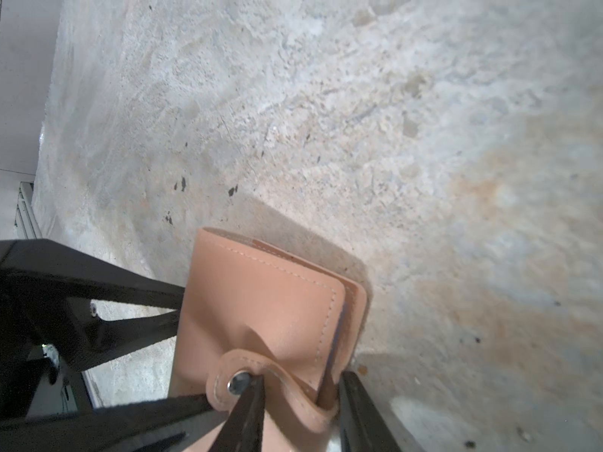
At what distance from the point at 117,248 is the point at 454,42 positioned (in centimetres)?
25.5

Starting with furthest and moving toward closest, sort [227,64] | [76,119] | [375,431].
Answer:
[76,119] → [227,64] → [375,431]

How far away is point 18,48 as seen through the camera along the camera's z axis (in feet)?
1.19

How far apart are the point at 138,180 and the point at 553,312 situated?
9.51 inches

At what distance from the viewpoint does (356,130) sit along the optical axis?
99mm

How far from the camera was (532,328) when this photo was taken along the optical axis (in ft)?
0.22

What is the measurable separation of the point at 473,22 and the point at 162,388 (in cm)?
23.3

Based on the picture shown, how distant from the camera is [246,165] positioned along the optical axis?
0.436 ft

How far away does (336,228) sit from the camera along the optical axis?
0.10m

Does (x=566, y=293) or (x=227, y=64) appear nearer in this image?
(x=566, y=293)

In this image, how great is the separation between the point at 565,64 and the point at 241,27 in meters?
0.14

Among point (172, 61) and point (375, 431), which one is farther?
point (172, 61)

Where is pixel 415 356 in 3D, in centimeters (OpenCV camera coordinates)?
(3.8, 4.1, 8.2)

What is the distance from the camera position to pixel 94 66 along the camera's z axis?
26.3 centimetres

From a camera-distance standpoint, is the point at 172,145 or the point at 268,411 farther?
the point at 172,145

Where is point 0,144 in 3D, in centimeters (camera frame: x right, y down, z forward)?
(-45.6, -11.7, 39.6)

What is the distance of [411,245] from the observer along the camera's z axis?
8.5 centimetres

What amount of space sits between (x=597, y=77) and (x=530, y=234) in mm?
38

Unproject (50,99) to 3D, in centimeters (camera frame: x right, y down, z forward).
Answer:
(-33.4, -15.7, 35.1)

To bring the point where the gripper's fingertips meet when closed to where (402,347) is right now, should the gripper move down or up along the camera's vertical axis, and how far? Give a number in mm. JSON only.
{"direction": "up", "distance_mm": 18}

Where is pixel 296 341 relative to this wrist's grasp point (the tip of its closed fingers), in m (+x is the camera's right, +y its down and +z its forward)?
(-0.001, -0.016, 0.002)

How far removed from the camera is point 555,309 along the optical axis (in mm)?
64

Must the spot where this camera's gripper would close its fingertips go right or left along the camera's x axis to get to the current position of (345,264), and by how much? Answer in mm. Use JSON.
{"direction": "right", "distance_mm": 18}

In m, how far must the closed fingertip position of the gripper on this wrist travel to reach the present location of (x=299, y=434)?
0.01

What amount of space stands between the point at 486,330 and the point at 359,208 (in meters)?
0.05

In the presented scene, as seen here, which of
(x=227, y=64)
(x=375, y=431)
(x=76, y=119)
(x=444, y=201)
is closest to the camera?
(x=375, y=431)

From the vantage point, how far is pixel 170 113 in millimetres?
177
